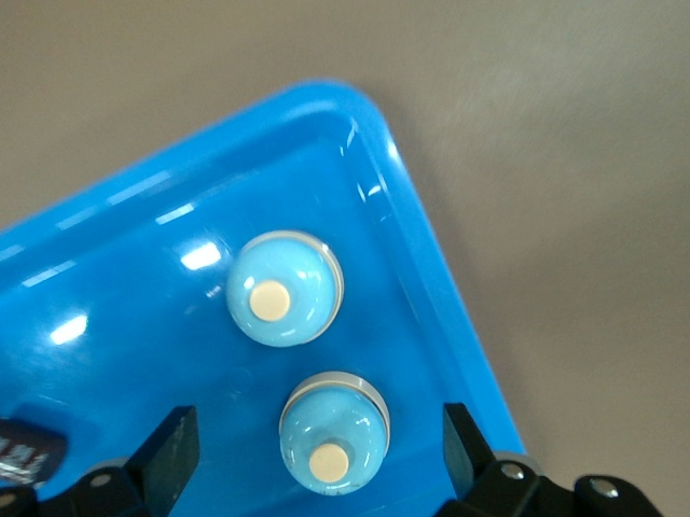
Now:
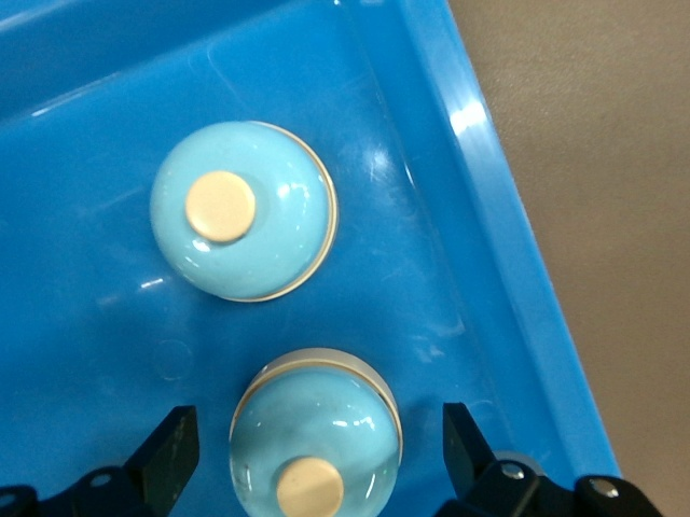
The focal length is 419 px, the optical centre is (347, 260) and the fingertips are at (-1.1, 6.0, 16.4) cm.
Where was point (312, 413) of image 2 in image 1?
[330, 416]
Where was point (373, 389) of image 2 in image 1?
[369, 400]
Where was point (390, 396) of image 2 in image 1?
[382, 402]
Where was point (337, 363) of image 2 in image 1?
[346, 383]
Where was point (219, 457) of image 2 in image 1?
[272, 442]
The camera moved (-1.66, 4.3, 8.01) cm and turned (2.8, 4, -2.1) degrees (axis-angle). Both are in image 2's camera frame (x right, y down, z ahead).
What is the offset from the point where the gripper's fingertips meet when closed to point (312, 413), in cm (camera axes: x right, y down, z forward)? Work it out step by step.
In image 1: (330, 416)
Lens distortion: small
Corrected for the turn = (330, 416) rotated by (-2.8, -4, 2.1) degrees = (294, 439)
Parallax in y = 439 − 413 = 26 px
Pixels from centre = 439 − 260 = 179 px
Depth = (focal length × move down − pixels from centre × move ahead) ÷ parallax = (419 × 4.3 − 179 × 8.01) ÷ 26 = (1801.7 − 1433.79) ÷ 26 = 367.91 ÷ 26 = 14.2 cm
Right of the camera = (x − centre x) × depth ÷ focal length = (312 − 347) × 14.2 ÷ 419 = -1.2 cm
Down from the camera = (y − centre y) × depth ÷ focal length = (413 − 260) × 14.2 ÷ 419 = 5.2 cm
From the fingertips = (right, down, depth) − fingertips = (-1.2, 5.2, 14.2) − (-1.1, 6.0, 16.4) = (-0.1, -0.8, -2.2) cm
Between the fingers? yes
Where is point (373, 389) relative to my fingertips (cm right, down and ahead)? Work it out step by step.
In image 1: (369, 400)
Lens distortion: small
Corrected for the turn = (369, 400) rotated by (-2.8, -4, 2.1) degrees = (334, 423)
Parallax in x = 334 − 373 = -39 px
Pixels from centre = 334 − 347 = -13 px
Depth = (focal length × move right − pixels from centre × move ahead) ÷ parallax = (419 × (-1.66) − (-13) × 8.01) ÷ (-39) = (-695.54 − (-104.13)) ÷ (-39) = -591.41 ÷ (-39) = 15.2 cm
Right of the camera = (x − centre x) × depth ÷ focal length = (373 − 347) × 15.2 ÷ 419 = 0.9 cm
Down from the camera = (y − centre y) × depth ÷ focal length = (389 − 260) × 15.2 ÷ 419 = 4.7 cm
From the fingertips = (right, down, depth) − fingertips = (0.9, 4.7, 15.2) − (-1.1, 6.0, 16.4) = (2.0, -1.3, -1.2) cm
Between the fingers? maybe
